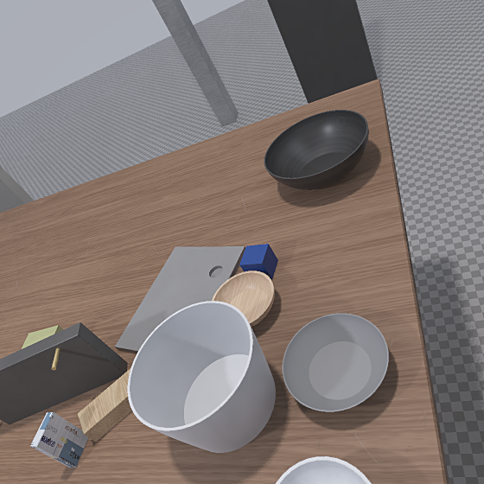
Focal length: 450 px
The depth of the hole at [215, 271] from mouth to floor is 6 millimeters.
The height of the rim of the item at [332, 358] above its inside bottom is 22 millimeters.
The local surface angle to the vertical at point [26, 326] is 90°.
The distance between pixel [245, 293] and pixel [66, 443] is 288 millimeters.
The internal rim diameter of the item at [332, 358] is 110 millimeters.
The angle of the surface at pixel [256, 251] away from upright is 90°.
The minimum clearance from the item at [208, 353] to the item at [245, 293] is 18 millimeters.
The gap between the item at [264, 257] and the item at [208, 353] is 112 millimeters.
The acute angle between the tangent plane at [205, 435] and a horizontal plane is 81°.
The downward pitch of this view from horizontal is 37°.
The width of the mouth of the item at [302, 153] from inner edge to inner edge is 166 millimeters.
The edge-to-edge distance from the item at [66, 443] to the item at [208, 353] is 130 millimeters.
